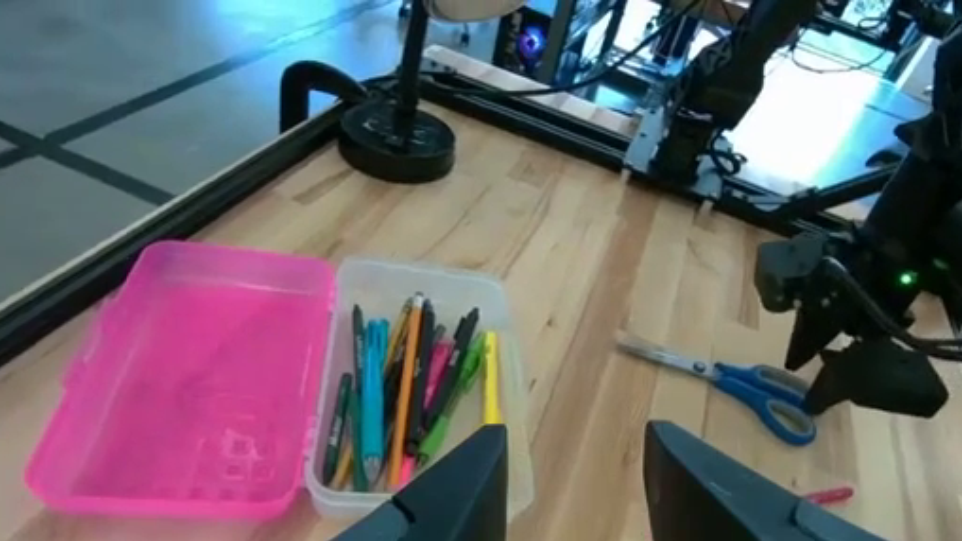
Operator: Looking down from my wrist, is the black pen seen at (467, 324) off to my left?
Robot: yes
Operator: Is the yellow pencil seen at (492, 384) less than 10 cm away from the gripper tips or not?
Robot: no
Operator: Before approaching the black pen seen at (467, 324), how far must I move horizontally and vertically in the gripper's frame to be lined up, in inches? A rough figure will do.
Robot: left by 2 in, down by 4 in
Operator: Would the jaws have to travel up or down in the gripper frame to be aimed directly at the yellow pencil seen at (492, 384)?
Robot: down
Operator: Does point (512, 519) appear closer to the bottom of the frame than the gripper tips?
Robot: yes
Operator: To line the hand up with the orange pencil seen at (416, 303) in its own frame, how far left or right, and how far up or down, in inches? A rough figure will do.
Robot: left by 4 in, down by 3 in
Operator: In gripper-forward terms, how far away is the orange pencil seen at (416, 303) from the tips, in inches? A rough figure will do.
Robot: 14 in
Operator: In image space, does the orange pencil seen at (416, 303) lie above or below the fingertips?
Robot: above
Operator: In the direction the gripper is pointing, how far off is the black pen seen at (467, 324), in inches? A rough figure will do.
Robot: 15 in
